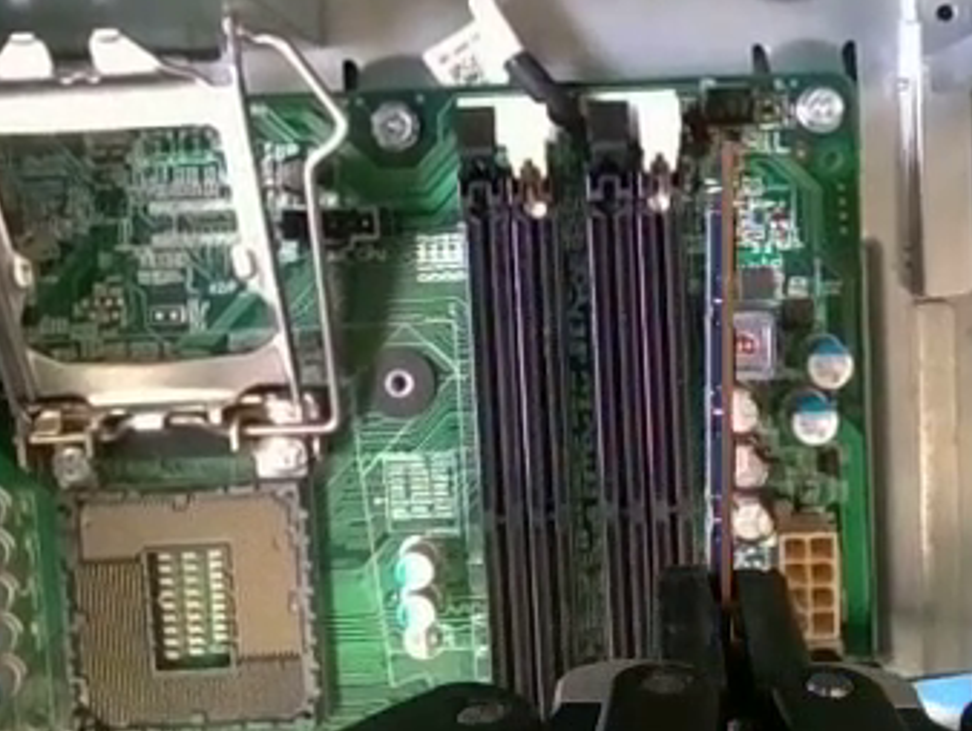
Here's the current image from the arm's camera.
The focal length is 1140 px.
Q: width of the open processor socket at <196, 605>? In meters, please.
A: 0.039 m.
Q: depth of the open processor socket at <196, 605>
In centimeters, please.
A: 19.4 cm.
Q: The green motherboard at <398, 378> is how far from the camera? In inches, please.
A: 7.6 in.
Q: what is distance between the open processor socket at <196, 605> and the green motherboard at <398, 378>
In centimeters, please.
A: 5.2 cm.
